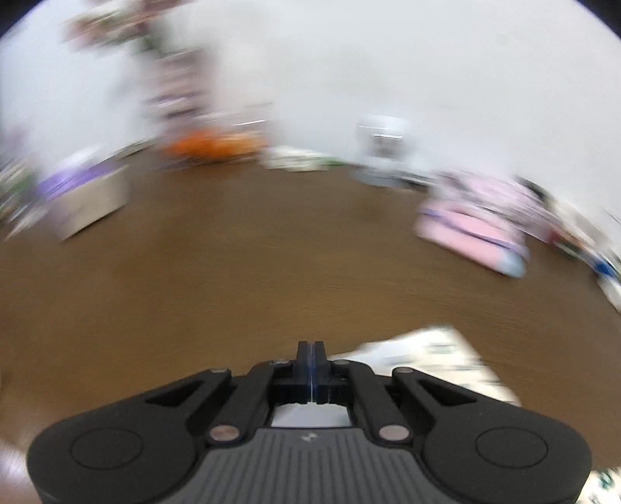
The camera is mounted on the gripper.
please estimate depth for the garment at [435, 357]
In inches, please. Reply in plain English.
Maybe 7.6 inches.
Now find how far the garment at [435, 357] is from pixel [217, 202]. In inches, please. Reply in plain English.
Roughly 13.4 inches in a straight line.
Estimate the distance that separates pixel [241, 211] and pixel [290, 145]. In inches, please. Reply in plain English.
It's about 13.0 inches.
What is the depth value of pixel [241, 211], in inches? Reply in plain English.
I'd estimate 14.8 inches.
Let me know the depth of pixel [290, 145]. In inches, please. Reply in plain English.
I'd estimate 24.4 inches.
